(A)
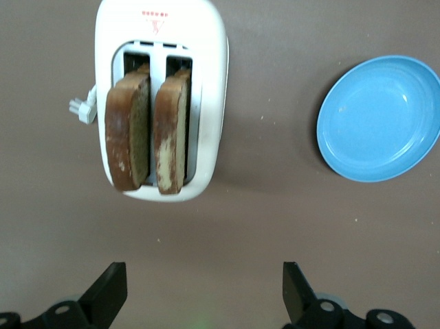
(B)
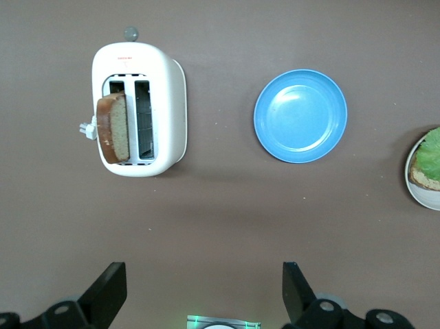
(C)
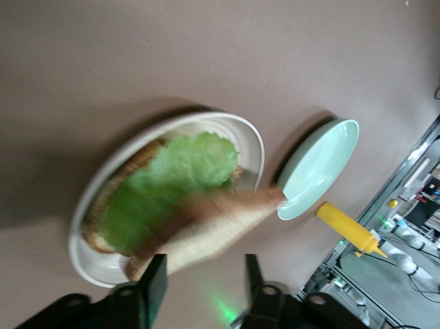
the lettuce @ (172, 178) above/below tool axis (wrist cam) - 5.2 cm up
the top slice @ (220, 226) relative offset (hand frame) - 0.9 cm to the right, 1.8 cm up, 2.5 cm forward
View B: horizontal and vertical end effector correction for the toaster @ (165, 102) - 8.3 cm to the left, 14.3 cm up
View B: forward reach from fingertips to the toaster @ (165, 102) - 28.2 cm
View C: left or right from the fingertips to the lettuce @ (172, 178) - left
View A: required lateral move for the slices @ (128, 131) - left
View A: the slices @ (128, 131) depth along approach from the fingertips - 5.8 cm
